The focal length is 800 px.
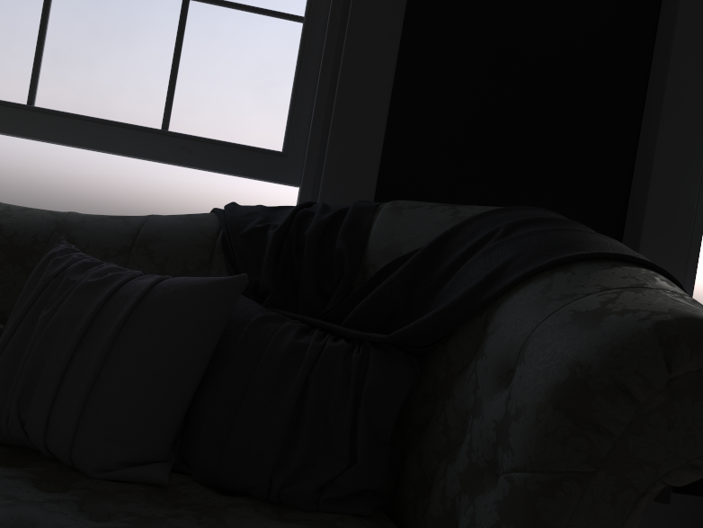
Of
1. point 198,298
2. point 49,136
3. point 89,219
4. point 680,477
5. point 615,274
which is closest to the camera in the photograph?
point 680,477

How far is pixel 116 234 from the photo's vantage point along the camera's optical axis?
2037 mm

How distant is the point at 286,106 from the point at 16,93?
34.0 inches

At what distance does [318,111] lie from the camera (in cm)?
261

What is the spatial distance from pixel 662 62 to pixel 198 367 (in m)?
2.03

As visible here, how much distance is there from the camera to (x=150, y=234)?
2040mm

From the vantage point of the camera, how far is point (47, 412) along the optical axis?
1.55 meters

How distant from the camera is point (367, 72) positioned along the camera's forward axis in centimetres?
260

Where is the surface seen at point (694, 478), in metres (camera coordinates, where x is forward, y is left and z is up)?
(1.12, -0.48, -0.30)

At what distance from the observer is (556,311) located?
1.32m

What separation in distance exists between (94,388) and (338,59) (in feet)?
4.88

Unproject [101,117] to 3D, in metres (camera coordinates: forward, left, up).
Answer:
(2.59, 0.81, 0.48)

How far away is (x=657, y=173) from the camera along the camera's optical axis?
2.74m

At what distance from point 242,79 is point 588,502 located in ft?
6.39

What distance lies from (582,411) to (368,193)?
62.1 inches

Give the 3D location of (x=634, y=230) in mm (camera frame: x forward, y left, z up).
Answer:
(2788, -986, 116)

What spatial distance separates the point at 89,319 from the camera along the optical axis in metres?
1.62

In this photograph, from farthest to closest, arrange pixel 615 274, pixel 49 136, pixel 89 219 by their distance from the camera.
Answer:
pixel 49 136
pixel 89 219
pixel 615 274

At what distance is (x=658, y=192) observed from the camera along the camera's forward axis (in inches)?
108

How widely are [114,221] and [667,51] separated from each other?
1945 millimetres

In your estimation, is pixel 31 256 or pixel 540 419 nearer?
pixel 540 419

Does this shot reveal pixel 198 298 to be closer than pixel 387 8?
Yes

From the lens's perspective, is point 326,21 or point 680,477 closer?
point 680,477
